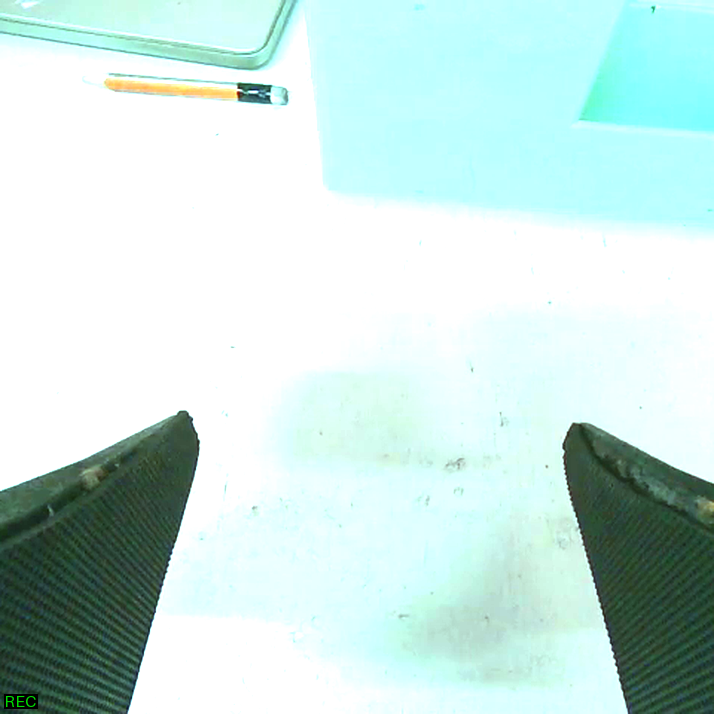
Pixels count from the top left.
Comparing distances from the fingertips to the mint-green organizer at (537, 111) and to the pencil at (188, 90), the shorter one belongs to the mint-green organizer.
